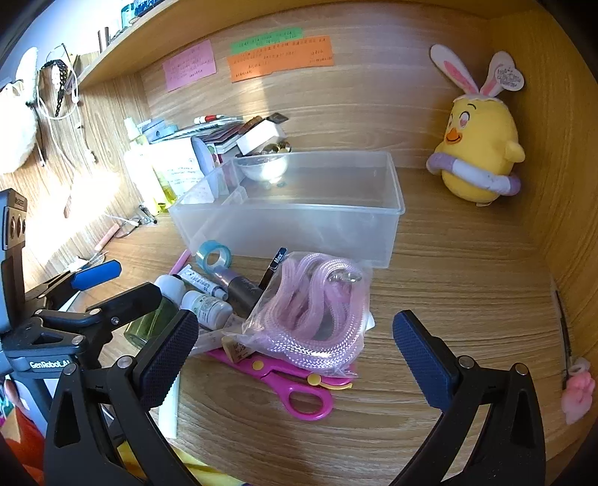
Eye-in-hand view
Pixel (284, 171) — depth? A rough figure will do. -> approx. 35 cm
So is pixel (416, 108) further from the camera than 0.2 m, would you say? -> yes
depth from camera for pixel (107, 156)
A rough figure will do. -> approx. 36 cm
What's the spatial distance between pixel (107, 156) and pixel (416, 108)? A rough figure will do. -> approx. 64 cm
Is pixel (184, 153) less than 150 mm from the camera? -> no
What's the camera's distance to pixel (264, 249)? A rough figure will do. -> approx. 26 cm
